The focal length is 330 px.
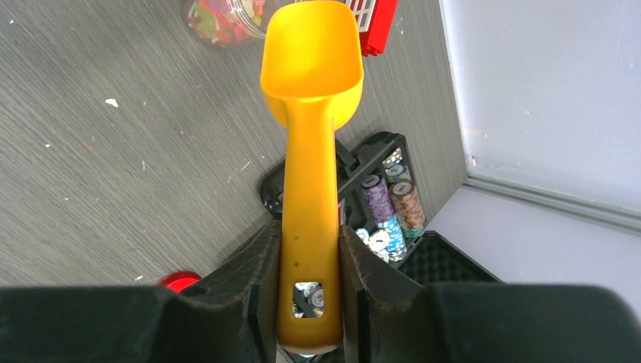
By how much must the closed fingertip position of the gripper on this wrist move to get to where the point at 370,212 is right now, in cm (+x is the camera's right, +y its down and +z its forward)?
(8.4, 2.2, 34.0)

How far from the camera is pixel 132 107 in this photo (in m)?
0.31

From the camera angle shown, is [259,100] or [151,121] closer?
[151,121]

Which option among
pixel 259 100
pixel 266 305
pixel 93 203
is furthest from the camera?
pixel 259 100

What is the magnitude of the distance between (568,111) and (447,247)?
0.31 m

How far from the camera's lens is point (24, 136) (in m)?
0.27

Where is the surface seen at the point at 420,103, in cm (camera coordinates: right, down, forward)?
(18.8, -14.8, 58.7)

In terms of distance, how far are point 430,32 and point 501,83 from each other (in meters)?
0.17

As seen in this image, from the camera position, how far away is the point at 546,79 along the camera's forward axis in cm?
54.0

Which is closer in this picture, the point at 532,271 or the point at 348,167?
the point at 348,167

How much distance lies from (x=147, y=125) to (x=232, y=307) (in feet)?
1.06

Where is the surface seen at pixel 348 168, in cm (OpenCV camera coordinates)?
(4.3, -2.4, 44.7)

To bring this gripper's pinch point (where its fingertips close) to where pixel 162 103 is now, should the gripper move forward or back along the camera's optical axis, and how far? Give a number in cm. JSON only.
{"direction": "forward", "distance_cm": 17.6}

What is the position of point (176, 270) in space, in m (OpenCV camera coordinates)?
(-0.163, 0.099, 0.379)

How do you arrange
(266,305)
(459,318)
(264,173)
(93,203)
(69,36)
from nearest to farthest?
(459,318) < (266,305) < (69,36) < (93,203) < (264,173)

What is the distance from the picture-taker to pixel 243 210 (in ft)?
1.36

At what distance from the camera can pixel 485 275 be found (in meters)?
0.55

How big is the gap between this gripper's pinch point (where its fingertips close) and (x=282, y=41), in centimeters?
10.6

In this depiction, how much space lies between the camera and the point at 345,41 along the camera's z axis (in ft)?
0.58

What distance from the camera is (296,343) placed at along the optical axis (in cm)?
10.5

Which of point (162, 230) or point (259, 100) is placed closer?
point (162, 230)

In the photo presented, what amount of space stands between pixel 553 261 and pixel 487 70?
369 mm

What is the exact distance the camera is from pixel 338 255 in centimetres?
11.9

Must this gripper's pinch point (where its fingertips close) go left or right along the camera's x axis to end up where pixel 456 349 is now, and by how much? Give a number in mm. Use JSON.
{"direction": "right", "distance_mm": 16}

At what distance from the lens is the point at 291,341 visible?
0.10 meters

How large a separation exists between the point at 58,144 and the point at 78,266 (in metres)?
0.12

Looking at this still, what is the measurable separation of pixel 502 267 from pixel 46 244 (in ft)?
2.26
